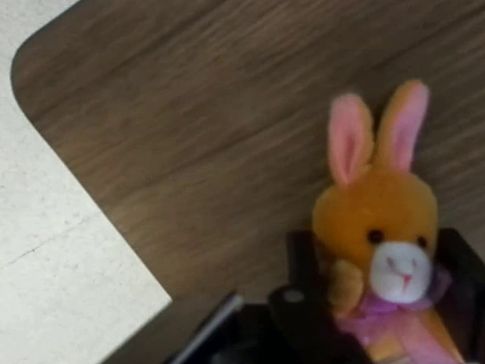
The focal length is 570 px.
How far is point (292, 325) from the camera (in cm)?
11.4
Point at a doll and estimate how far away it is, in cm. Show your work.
Position in the image: (374, 219)
Endpoints: (362, 99), (397, 355)
Span in the image = √((397 - 362)² + (355 - 99)²) = 258 px
Actual span ≈ 7.3 cm
Depth = focal length · actual span / span in the image = 570 · 7.3 / 258 = 16.1 cm
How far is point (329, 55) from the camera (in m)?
0.168
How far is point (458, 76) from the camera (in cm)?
16.8
